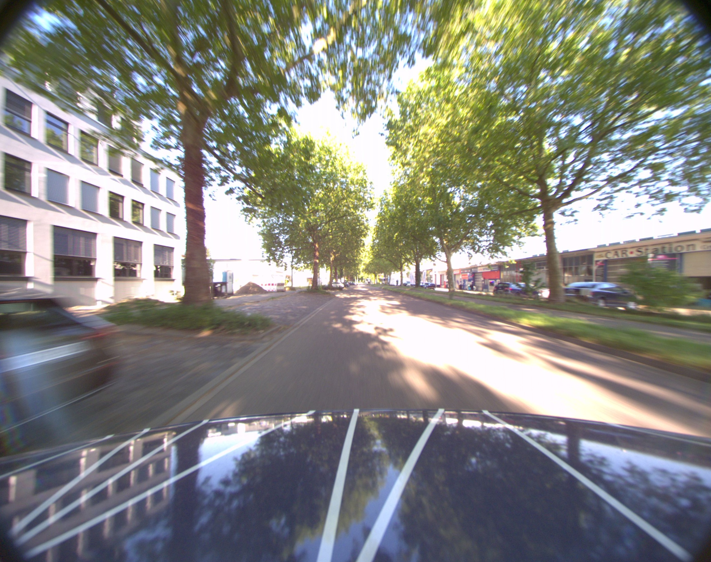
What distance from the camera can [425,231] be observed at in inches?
1171

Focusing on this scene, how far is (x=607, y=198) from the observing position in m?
14.9

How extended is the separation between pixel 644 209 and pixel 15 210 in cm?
3313

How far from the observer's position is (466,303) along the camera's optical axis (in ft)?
42.6

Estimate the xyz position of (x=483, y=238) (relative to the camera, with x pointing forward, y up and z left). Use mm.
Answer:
(30427, 5096, -15537)

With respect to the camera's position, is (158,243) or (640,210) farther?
(158,243)

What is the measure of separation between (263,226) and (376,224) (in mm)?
15678

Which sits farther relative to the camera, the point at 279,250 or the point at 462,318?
the point at 279,250

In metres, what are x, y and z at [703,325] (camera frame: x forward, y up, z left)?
(6.54, -1.18, -9.16)

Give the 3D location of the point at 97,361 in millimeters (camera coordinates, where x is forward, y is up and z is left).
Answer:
(2707, -866, 2776)

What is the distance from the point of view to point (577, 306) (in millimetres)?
10560

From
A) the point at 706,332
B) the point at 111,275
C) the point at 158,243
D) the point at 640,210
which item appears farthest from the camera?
the point at 158,243

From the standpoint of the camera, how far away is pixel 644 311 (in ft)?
30.4

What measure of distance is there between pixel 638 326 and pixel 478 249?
2759 cm

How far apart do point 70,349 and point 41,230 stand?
19419 millimetres

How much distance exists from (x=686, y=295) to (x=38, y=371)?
50.2 feet

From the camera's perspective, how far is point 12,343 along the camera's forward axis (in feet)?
7.47

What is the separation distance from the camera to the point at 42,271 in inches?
565

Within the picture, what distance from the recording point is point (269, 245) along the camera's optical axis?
24.4 meters

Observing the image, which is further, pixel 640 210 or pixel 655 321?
pixel 640 210

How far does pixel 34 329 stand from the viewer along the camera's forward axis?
244 centimetres

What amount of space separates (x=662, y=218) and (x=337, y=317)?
58.5 feet

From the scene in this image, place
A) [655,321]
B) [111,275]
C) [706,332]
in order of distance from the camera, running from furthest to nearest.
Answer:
[111,275] > [655,321] > [706,332]
